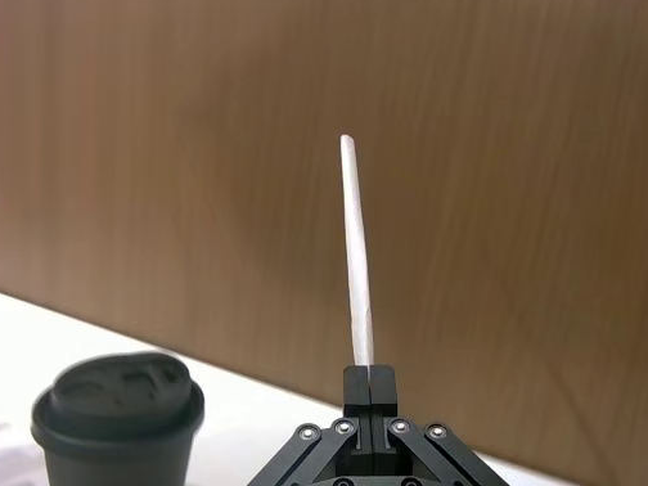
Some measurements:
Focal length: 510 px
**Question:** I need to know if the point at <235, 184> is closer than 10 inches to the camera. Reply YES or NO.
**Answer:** NO

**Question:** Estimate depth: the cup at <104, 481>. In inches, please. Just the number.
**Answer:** 9.8

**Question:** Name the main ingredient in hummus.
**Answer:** Chickpeas

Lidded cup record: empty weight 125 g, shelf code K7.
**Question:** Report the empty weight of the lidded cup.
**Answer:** The lidded cup's empty weight is 125 g.

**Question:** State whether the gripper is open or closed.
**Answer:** Closed

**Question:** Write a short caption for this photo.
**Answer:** Robot gripper with a white stick beside a dark lidded cup

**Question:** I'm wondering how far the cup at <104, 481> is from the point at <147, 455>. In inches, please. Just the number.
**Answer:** 0.9

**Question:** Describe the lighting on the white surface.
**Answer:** Bright, nearly washed out

